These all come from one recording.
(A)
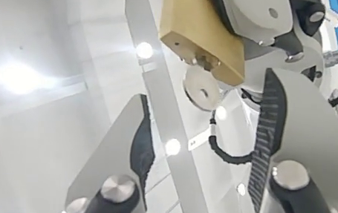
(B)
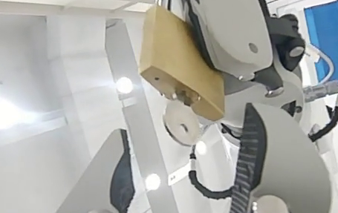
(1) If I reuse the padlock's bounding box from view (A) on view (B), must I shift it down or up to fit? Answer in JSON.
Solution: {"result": "down"}
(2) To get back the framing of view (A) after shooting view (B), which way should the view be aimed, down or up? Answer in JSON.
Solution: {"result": "down"}
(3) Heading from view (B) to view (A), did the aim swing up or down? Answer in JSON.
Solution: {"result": "down"}
